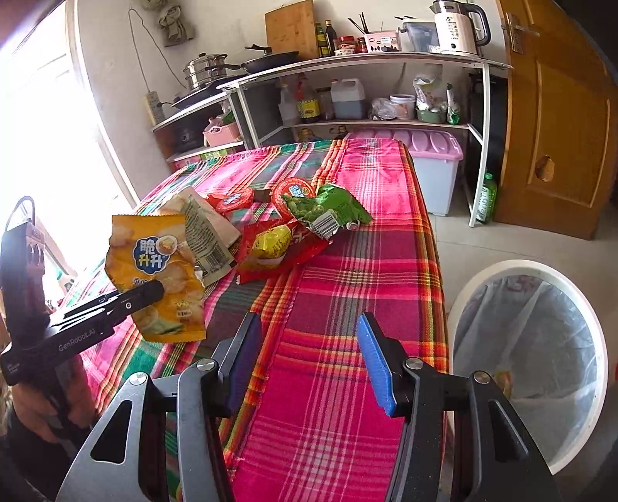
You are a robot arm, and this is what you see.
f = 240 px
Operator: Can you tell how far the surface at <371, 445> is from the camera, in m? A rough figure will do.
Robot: Approx. 0.10 m.
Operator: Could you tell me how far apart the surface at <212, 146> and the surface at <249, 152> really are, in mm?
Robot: Approx. 779 mm.
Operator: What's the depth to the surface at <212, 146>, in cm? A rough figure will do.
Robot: Approx. 108 cm.
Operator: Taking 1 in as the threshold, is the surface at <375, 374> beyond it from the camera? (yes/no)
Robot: Yes.
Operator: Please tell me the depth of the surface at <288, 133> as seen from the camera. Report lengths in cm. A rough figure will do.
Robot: Approx. 125 cm.
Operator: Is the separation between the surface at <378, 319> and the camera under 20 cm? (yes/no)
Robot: Yes.
